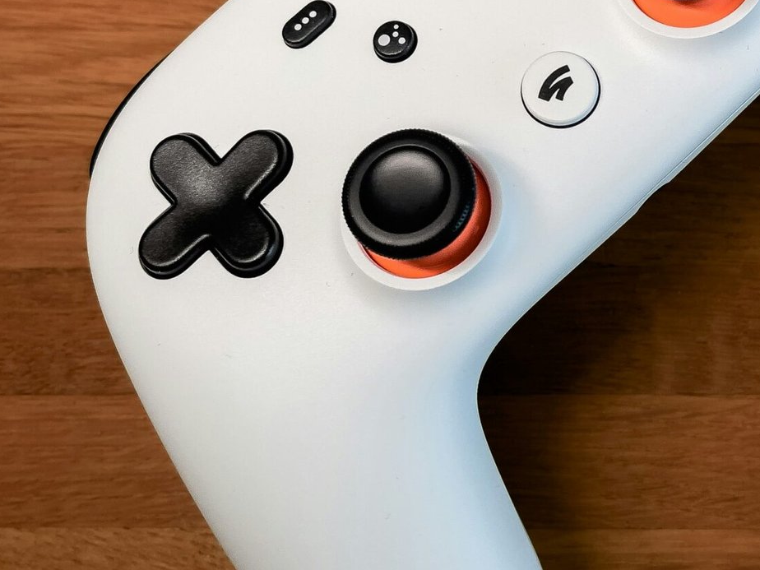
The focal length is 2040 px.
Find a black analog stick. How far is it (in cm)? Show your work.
Position in the image: (409, 194)
Edge pixels: (353, 233), (466, 157)
Size in the image = √((466 - 353)² + (233 - 157)²) = 136 px
Actual size ≈ 1.9 cm
Depth = focal length × actual size / size in the image = 2040 × 1.9 / 136 = 28.5 cm
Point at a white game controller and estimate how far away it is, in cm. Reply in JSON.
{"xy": [537, 137], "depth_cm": 30.7}
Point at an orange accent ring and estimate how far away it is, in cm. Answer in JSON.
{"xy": [697, 2], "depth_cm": 30.3}
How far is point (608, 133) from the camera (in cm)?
30.8
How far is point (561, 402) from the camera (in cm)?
34.8
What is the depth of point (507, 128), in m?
0.307
